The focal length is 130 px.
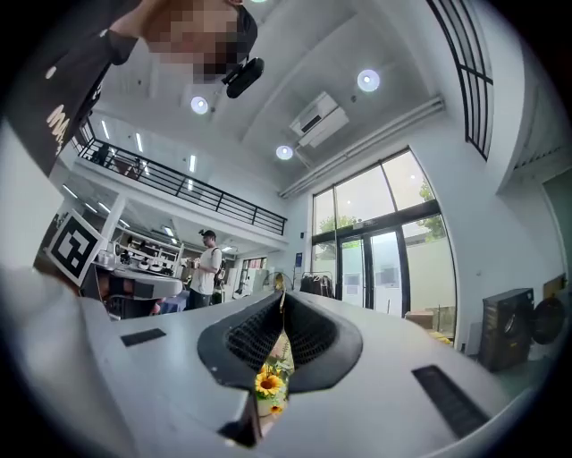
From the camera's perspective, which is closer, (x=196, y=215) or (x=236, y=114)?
(x=196, y=215)

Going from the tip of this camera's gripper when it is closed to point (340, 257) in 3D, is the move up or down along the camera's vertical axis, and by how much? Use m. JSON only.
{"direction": "down", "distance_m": 0.791}

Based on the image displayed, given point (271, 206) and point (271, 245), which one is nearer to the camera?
point (271, 245)

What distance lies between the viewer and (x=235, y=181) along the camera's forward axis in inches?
173.70

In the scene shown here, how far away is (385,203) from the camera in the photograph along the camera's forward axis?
2755 millimetres

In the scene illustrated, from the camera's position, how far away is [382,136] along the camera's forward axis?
261.5cm

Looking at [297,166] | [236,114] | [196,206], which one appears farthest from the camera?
[297,166]

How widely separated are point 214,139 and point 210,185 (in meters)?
2.15

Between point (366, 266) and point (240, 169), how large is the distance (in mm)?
4914

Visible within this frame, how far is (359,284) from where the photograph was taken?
8.665 feet

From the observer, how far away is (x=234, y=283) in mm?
7077

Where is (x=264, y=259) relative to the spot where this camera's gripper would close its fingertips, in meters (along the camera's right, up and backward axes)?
(-0.960, -1.556, -5.807)

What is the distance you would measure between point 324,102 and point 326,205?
2.96 m

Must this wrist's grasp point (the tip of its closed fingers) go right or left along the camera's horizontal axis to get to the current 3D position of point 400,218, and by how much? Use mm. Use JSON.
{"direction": "right", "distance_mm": 2450}

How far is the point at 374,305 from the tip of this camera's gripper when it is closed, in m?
3.24

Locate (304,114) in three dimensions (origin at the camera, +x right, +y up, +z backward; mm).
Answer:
(480, 2946, -2972)

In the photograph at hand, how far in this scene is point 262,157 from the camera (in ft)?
16.77

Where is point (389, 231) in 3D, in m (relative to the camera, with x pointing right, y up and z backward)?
(2.264, -0.152, -2.527)

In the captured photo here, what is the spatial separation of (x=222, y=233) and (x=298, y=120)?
4.11 meters

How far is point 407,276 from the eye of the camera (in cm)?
195.1

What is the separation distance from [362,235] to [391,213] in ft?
2.82

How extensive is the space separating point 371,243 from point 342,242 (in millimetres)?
758

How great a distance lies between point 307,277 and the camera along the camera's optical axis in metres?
3.23

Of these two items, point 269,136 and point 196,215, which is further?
point 269,136

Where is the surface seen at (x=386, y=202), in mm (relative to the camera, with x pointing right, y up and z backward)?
(2391, 519, -2746)

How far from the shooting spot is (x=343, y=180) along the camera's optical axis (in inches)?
156.48

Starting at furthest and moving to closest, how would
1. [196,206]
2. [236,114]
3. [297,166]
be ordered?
1. [297,166]
2. [236,114]
3. [196,206]
